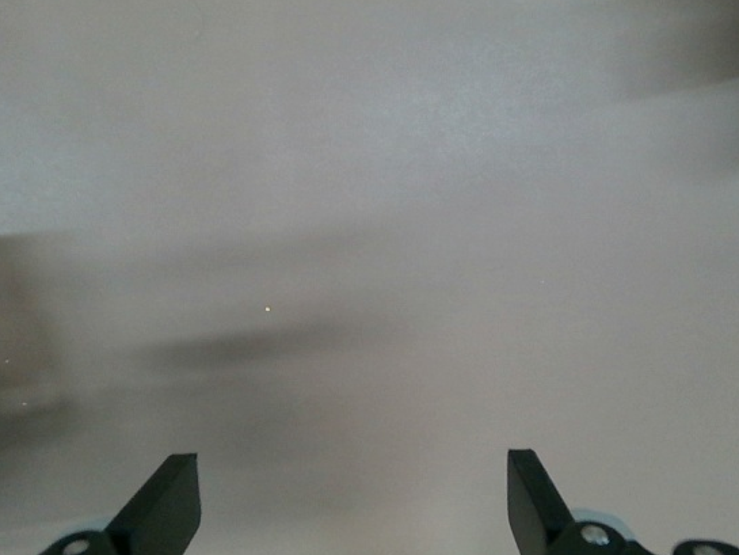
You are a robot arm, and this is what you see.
Prompt: How far is pixel 322,140 from me, looking through this camera in m?
Response: 0.561

Prompt: How far back from the lens is pixel 21,376 in m?
Response: 0.623

Prompt: What distance is pixel 602,459 from the camera at in m?
Response: 0.623

